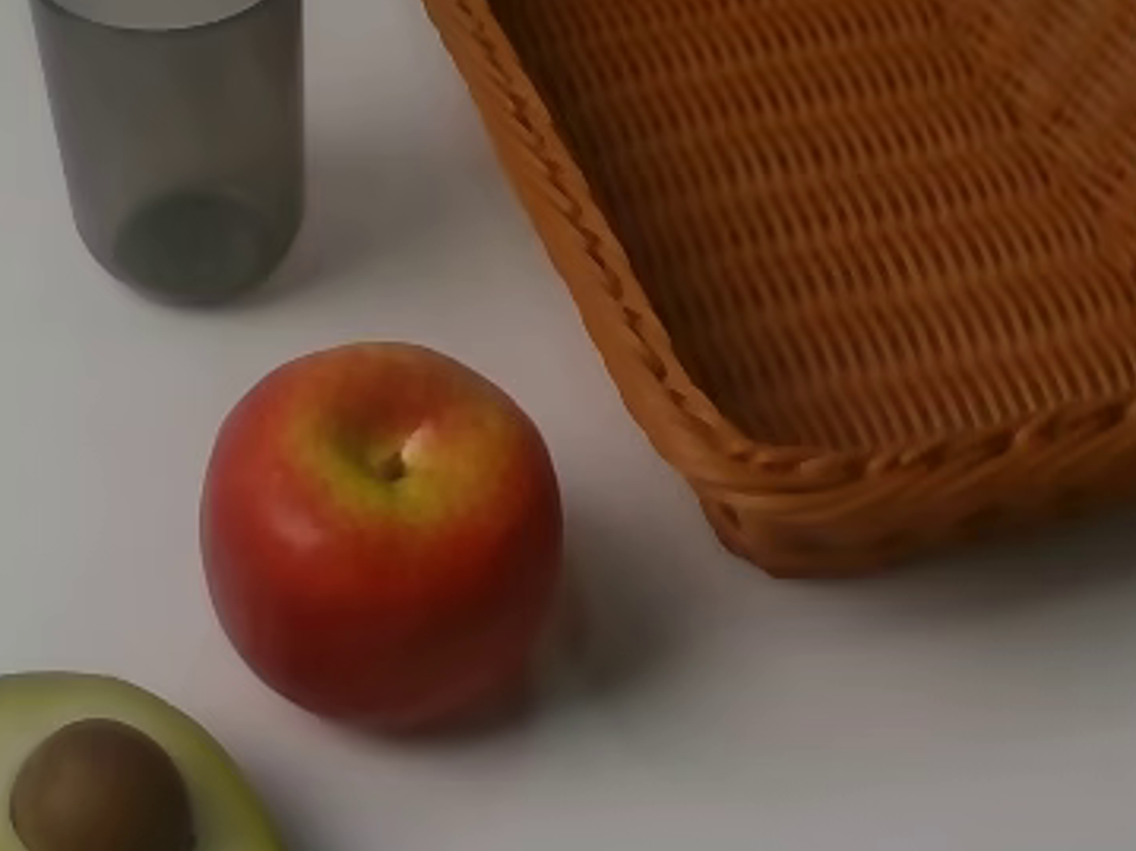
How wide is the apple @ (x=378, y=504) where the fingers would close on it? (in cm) About 7.3cm
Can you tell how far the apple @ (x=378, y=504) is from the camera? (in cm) About 37.9cm
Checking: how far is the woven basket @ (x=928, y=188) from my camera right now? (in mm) About 518mm
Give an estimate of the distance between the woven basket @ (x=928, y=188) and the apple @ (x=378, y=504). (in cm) About 22.3cm
